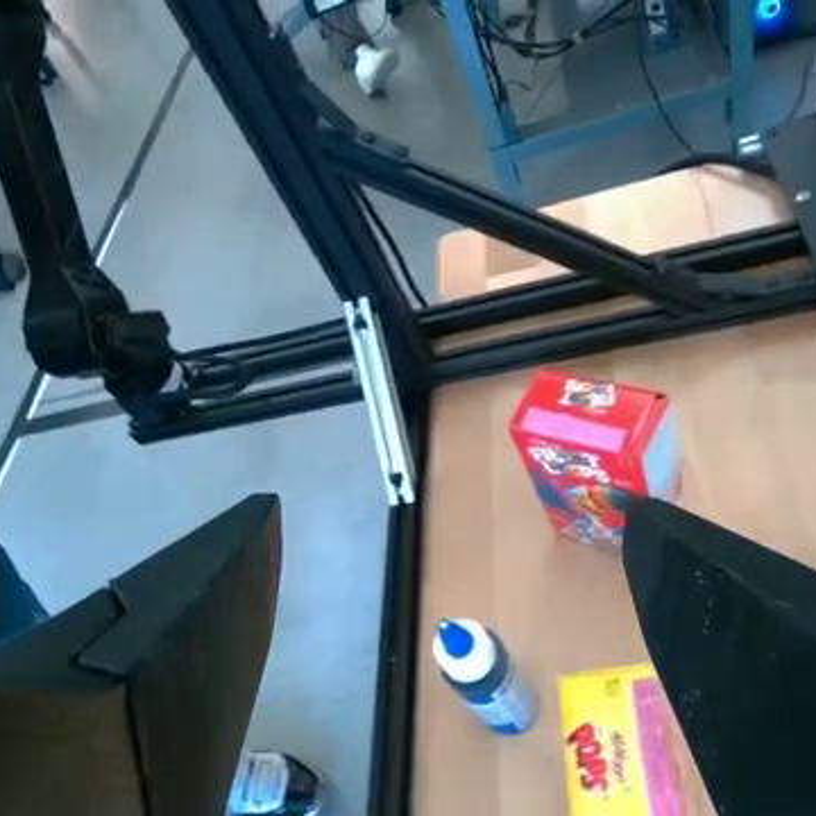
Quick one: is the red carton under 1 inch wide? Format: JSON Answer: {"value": false}
